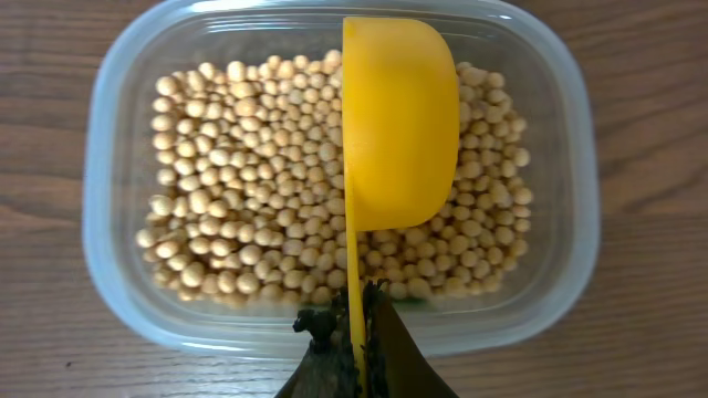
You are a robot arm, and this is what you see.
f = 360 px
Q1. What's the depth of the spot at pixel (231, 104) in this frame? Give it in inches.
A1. 5 inches

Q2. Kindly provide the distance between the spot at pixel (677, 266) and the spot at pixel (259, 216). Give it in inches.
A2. 9 inches

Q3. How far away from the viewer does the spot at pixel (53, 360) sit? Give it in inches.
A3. 7 inches

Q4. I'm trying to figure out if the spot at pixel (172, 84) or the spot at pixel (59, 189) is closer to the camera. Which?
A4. The spot at pixel (172, 84)

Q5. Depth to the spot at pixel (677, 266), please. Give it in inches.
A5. 7 inches

